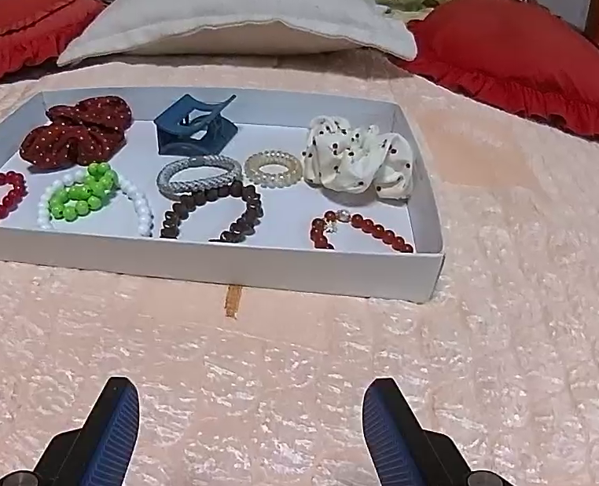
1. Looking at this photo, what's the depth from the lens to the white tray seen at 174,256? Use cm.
roughly 25.7 centimeters
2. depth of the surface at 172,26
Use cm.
roughly 51.2 centimeters
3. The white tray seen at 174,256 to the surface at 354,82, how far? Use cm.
roughly 34.9 centimeters
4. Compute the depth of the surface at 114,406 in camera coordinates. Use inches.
roughly 3.7 inches
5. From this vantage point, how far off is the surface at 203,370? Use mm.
roughly 218 millimeters
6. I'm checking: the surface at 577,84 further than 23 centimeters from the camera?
yes
